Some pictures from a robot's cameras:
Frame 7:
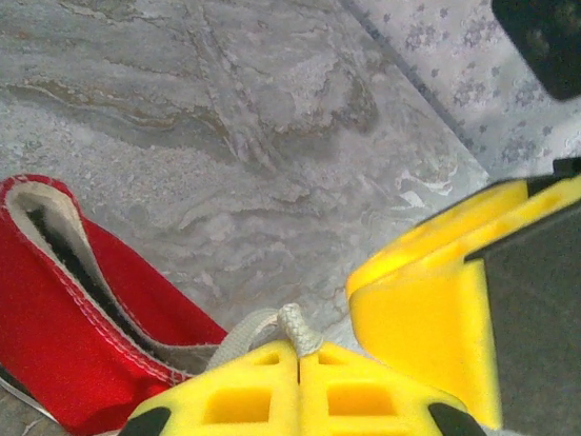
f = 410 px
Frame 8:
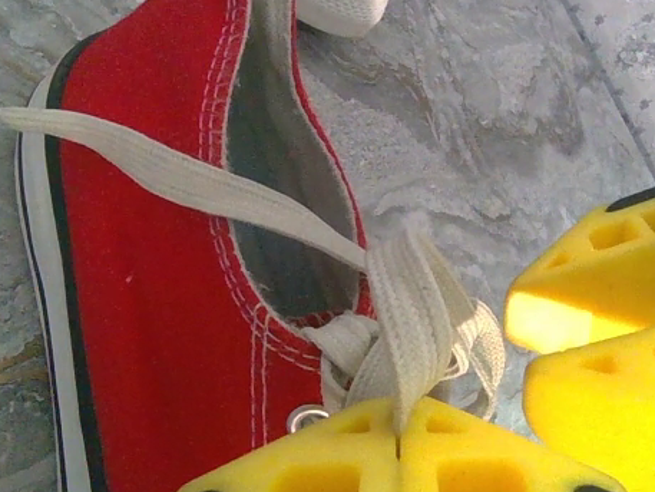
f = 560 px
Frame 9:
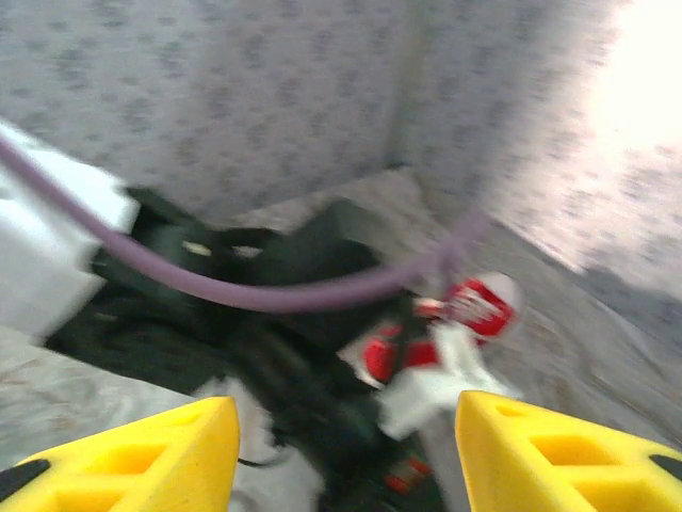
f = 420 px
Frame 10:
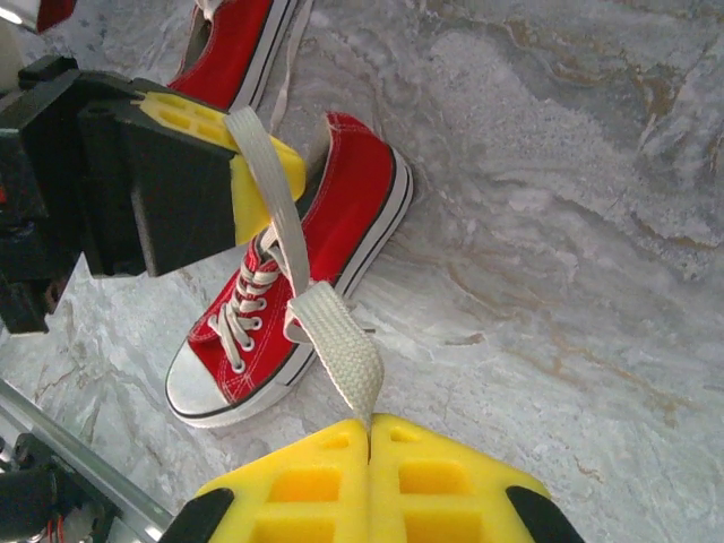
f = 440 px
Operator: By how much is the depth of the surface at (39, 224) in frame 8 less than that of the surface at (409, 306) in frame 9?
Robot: 6.7 cm.
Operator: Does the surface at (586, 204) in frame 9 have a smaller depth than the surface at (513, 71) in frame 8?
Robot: No.
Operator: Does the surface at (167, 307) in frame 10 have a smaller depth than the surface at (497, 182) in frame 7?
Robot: No.
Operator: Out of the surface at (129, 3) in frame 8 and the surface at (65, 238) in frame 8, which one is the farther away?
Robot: The surface at (129, 3) in frame 8.
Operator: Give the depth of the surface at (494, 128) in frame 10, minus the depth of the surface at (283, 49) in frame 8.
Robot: 15.1 cm.
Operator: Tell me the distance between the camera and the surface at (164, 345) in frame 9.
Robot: 18.6 cm.
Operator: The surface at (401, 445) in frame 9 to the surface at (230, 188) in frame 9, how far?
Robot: 57.0 cm.
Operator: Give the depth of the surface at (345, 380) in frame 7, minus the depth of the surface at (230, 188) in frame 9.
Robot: -63.4 cm.
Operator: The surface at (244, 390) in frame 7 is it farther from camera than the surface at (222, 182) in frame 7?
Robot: No.
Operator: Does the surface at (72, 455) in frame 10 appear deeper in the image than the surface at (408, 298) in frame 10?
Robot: Yes.
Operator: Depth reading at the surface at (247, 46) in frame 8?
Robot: 13.2 cm.
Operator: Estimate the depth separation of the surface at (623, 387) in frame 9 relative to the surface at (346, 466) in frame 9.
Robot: 25.4 cm.
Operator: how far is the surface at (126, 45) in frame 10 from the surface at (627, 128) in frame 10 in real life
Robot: 64.2 cm.
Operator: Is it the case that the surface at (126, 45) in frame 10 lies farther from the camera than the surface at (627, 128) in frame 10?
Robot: Yes.
